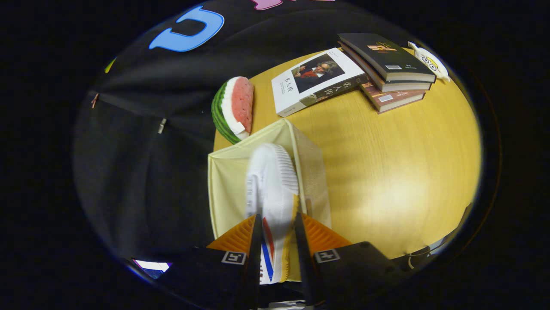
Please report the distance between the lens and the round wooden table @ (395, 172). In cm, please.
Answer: Roughly 22.2 centimeters.
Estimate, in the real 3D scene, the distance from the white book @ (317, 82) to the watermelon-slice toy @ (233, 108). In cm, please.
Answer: It's about 25.8 centimeters.
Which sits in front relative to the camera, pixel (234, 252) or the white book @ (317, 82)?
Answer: Pixel (234, 252) is in front.
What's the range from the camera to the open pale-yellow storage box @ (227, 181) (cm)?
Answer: Somewhere near 28.3 centimeters.
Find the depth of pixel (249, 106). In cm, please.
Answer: 45.0 centimeters, roughly.
